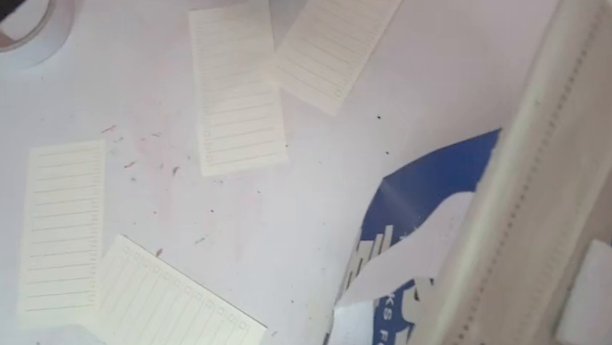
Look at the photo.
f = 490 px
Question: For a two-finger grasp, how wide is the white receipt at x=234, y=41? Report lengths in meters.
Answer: 0.064 meters

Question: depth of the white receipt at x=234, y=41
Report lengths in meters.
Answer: 0.416 meters

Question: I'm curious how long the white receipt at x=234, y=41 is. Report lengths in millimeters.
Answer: 139 millimeters

